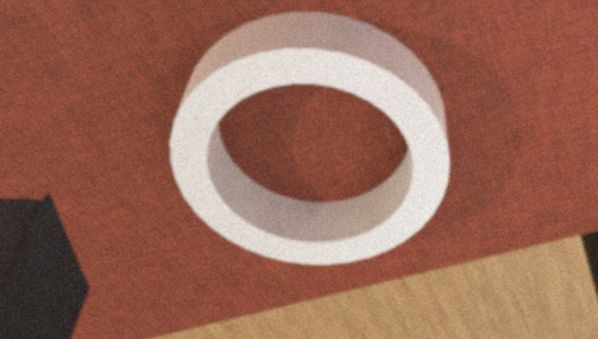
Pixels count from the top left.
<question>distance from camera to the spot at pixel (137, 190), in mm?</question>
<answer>Somewhere near 310 mm.</answer>
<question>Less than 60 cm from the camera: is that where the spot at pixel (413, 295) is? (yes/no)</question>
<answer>no</answer>
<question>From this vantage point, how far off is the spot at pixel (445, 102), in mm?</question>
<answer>Around 266 mm.</answer>
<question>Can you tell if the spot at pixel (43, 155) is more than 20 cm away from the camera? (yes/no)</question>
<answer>yes</answer>
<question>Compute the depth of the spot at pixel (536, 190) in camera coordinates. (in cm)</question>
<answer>Around 29 cm.</answer>
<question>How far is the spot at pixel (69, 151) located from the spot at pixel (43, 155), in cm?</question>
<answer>About 1 cm apart.</answer>
